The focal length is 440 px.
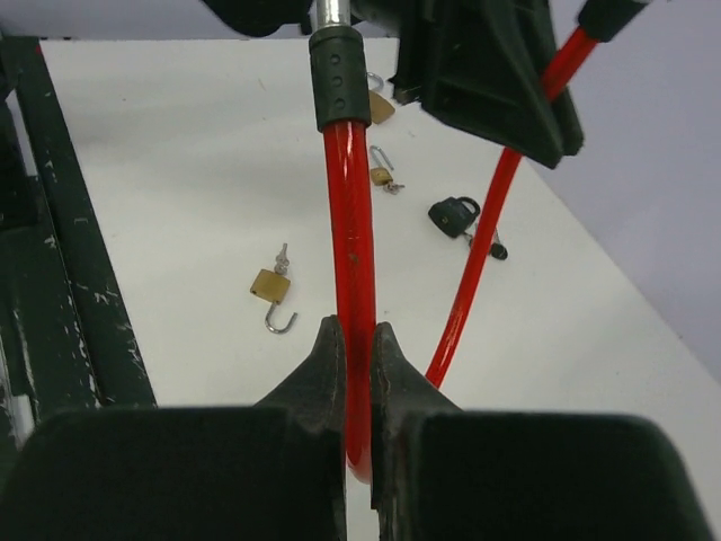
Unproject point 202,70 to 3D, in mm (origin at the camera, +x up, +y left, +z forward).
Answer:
(320, 253, 683)

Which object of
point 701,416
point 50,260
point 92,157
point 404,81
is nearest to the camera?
point 404,81

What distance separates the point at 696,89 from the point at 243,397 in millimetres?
672

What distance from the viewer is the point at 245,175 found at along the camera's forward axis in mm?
592

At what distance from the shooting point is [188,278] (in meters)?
0.485

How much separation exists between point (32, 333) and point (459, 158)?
2.098 ft

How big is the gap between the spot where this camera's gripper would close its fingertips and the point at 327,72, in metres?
0.080

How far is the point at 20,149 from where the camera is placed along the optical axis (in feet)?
1.682

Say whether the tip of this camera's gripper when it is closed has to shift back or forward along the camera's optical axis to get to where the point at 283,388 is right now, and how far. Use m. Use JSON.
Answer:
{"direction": "back", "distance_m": 0.061}

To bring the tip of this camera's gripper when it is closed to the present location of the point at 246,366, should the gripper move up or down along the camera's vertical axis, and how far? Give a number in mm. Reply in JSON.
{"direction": "down", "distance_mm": 75}

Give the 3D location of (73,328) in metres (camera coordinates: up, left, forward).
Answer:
(-0.051, 0.280, 0.420)

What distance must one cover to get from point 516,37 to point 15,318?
474 millimetres

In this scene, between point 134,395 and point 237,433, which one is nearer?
point 237,433

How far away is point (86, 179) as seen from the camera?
0.517 m

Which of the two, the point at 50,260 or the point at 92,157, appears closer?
the point at 50,260

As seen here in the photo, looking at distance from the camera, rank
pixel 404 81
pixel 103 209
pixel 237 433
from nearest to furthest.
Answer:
pixel 237 433 → pixel 404 81 → pixel 103 209

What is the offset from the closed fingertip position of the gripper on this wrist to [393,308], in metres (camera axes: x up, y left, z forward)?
(-0.022, -0.037, 0.395)

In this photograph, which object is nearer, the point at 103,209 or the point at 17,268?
the point at 17,268

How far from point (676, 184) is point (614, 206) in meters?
0.095

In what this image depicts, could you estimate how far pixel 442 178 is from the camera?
2.333ft

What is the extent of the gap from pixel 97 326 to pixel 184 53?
1.565 feet

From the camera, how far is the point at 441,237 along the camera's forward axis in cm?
63.7

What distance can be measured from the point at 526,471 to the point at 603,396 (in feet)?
2.046

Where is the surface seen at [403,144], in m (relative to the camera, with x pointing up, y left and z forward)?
(0.216, -0.065, 0.730)

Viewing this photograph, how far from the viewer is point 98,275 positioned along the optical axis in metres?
0.464

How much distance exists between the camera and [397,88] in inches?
9.91

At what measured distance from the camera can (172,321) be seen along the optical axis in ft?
1.487
